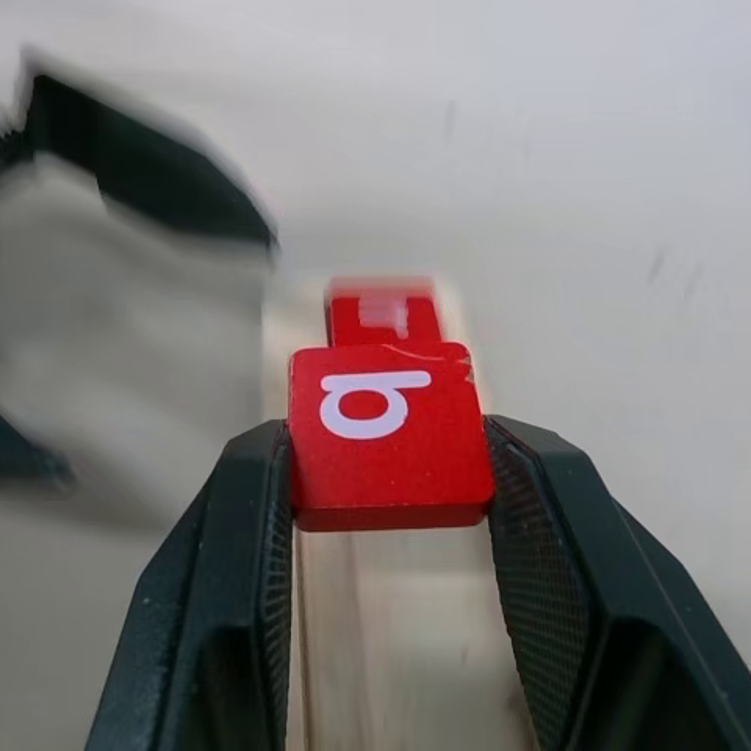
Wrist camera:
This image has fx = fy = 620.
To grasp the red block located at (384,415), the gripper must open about 2.9 cm.
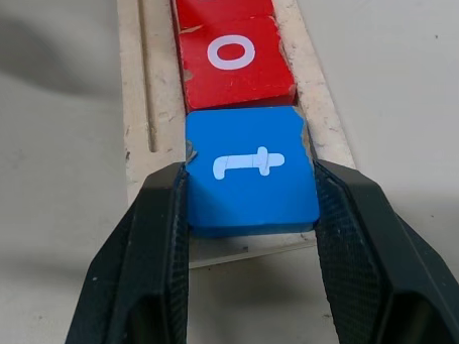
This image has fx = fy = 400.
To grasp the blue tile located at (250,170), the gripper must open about 2.8 cm.
